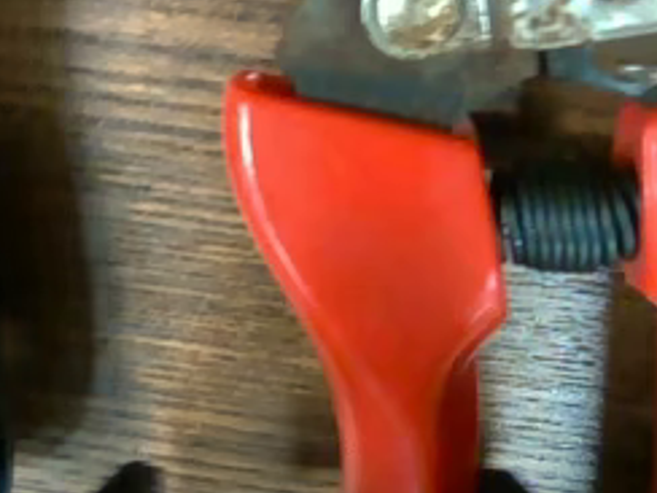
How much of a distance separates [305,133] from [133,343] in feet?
0.121

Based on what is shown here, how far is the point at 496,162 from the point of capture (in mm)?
74

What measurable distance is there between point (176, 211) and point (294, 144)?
0.85 inches

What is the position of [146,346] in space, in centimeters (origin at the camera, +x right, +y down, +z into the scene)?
(-2.0, 1.1, 9.5)

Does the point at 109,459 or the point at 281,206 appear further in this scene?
the point at 109,459

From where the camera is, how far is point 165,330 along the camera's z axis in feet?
0.308

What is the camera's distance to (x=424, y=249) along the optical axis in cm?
7.1

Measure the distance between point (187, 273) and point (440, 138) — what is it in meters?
0.034

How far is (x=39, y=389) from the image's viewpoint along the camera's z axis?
98mm

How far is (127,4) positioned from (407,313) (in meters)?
0.037

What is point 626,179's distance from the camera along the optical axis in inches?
2.80

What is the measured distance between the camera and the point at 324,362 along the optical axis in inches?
3.01

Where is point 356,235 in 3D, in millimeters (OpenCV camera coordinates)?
(2, -1, 71)

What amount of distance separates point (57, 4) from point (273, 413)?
1.93 inches

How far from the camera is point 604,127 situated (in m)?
0.080

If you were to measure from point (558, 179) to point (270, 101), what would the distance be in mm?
25

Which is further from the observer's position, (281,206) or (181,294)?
(181,294)

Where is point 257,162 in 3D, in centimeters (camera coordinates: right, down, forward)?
(-0.6, -0.7, 7.1)

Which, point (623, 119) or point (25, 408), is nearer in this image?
point (623, 119)

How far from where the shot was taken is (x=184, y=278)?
0.091 m

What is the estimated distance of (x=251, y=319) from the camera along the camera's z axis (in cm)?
9.3
